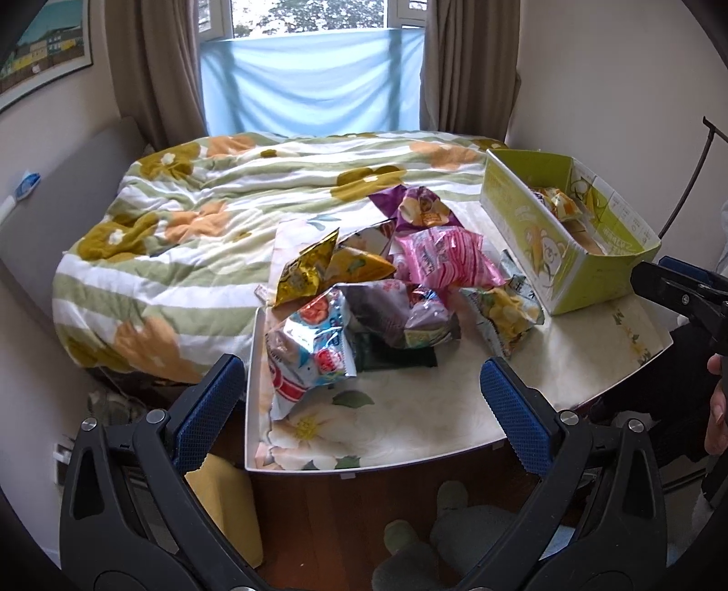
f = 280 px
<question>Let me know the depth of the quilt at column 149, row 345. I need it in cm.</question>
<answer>55.4</answer>
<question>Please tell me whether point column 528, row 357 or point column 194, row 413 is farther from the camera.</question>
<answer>point column 528, row 357</answer>
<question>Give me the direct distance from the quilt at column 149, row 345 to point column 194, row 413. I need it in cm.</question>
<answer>70.3</answer>
